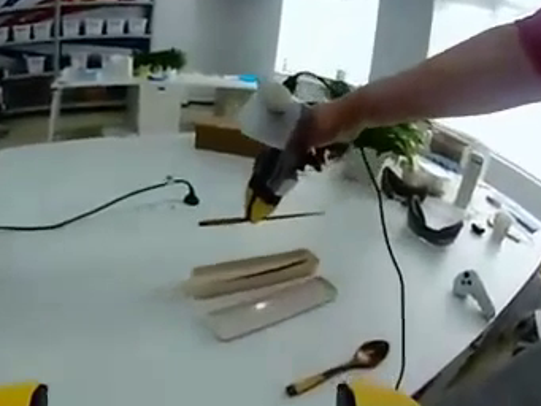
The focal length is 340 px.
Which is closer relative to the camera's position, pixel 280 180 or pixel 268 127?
pixel 268 127

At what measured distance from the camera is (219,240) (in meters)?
0.654

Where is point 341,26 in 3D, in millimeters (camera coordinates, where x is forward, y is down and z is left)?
(3475, -2046, -912)

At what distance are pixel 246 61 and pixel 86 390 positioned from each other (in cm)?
560.9

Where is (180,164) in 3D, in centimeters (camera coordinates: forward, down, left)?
(98.5, -12.0, 27.1)

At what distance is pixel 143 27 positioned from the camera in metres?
4.878

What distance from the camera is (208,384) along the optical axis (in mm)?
360

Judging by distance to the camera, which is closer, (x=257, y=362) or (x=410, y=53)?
(x=257, y=362)

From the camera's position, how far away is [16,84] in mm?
4178

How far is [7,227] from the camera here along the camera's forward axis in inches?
21.00

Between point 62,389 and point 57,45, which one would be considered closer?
point 62,389

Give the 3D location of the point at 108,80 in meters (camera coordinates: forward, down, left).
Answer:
(2.831, -1.237, 1.506)

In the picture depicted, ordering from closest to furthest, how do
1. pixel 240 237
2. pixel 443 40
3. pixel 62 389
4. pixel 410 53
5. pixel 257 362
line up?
pixel 62 389, pixel 257 362, pixel 240 237, pixel 443 40, pixel 410 53

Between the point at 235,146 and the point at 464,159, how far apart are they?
144.9cm

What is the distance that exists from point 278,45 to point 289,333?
4774mm

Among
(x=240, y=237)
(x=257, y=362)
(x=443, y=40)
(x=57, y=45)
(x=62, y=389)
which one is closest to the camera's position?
(x=62, y=389)

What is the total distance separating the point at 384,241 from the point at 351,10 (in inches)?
136.39

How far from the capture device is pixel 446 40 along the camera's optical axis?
7.672 ft

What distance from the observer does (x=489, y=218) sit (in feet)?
3.859

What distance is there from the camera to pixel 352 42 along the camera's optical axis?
337.8 cm

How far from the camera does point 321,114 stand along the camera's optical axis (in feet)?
1.344

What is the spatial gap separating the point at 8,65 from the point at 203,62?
347.6 cm

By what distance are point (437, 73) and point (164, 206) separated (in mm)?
616
